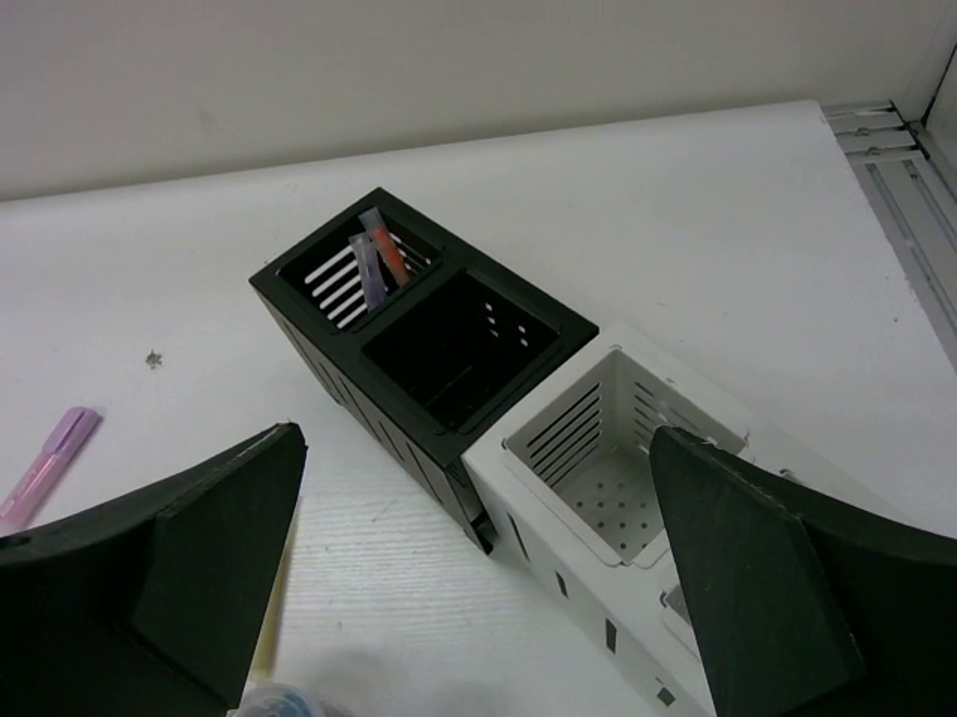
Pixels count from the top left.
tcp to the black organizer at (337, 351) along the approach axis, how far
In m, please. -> 0.126 meters
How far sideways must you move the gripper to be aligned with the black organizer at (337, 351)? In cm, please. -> Left 7.4 centimeters
